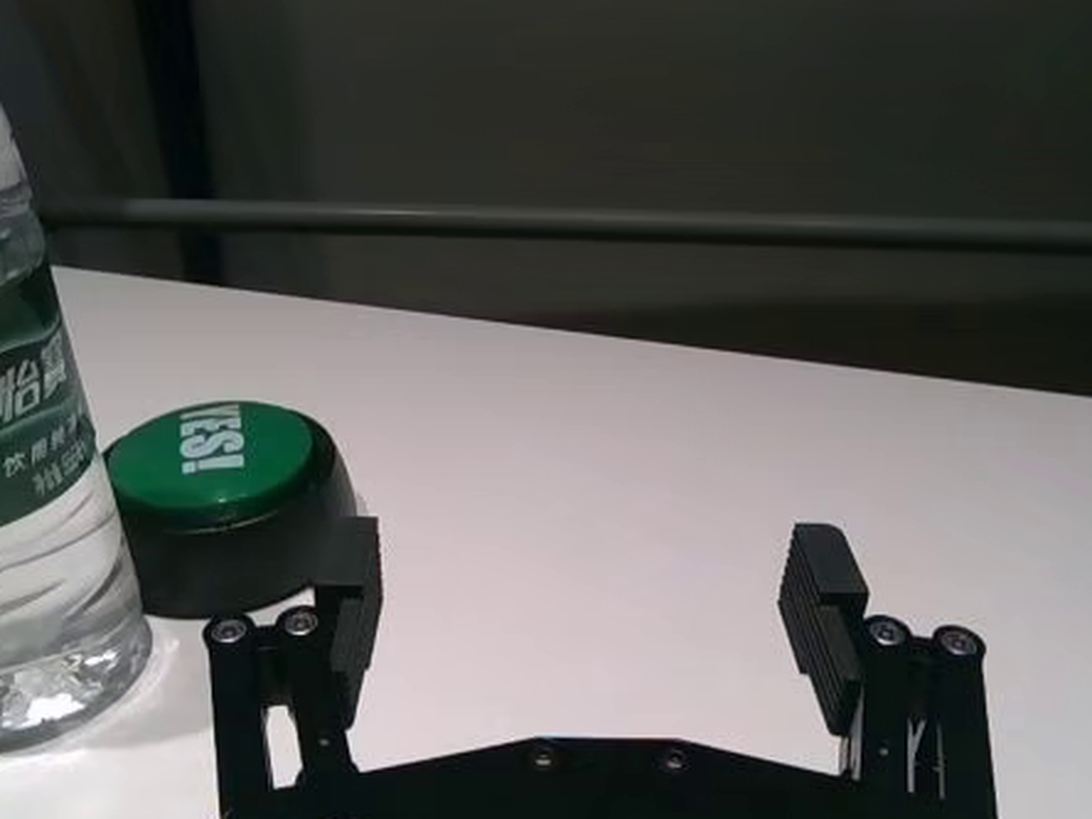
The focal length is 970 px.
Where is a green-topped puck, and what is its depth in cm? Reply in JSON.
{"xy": [232, 490], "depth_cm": 26.7}
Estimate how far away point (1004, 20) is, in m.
0.583
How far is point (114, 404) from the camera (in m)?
0.390
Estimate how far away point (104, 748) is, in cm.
24.6
